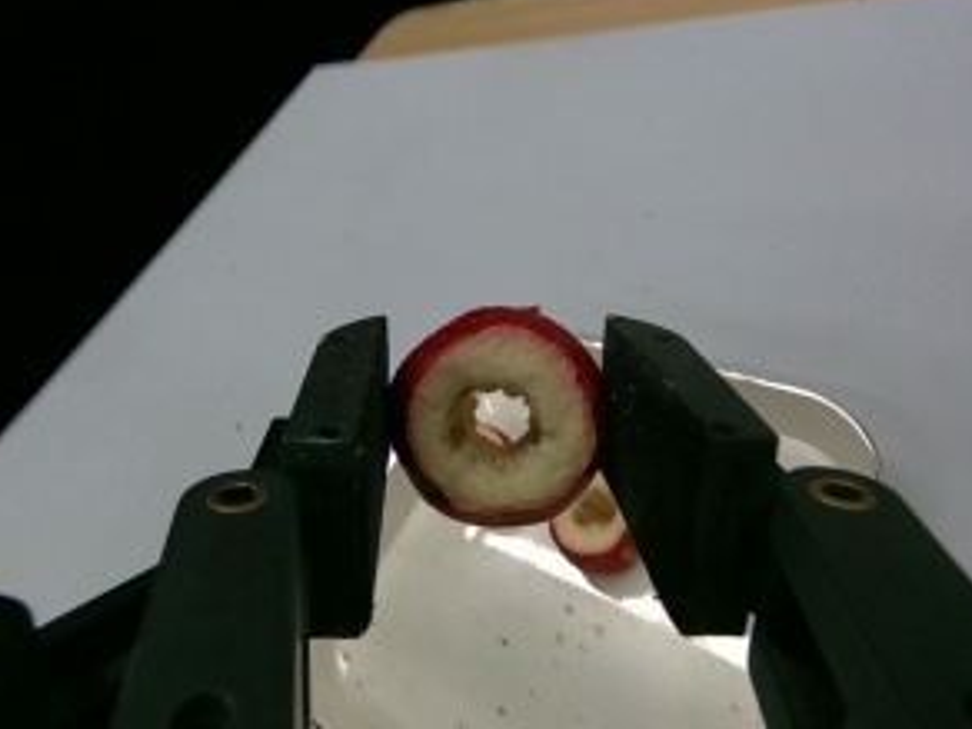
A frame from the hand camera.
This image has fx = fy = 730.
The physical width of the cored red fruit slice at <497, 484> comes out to 25 mm.
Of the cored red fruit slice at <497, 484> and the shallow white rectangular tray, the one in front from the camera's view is the cored red fruit slice.
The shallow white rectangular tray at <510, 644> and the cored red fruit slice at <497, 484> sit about 151 mm from each other.
